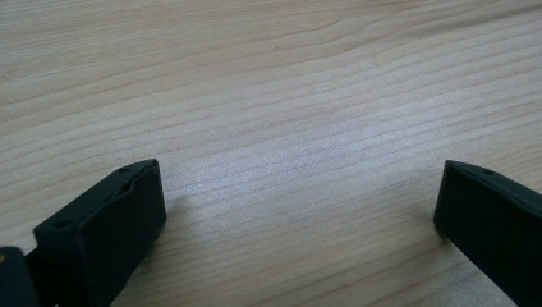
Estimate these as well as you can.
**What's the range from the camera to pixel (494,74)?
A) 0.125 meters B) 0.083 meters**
A) 0.125 meters

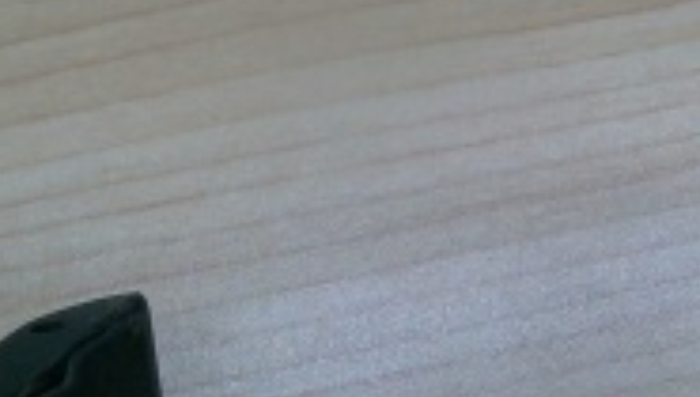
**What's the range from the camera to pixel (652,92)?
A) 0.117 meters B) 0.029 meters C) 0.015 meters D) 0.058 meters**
A) 0.117 meters

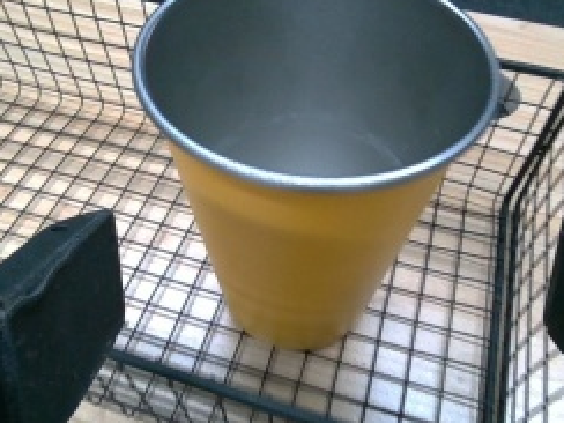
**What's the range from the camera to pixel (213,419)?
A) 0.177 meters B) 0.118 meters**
A) 0.177 meters

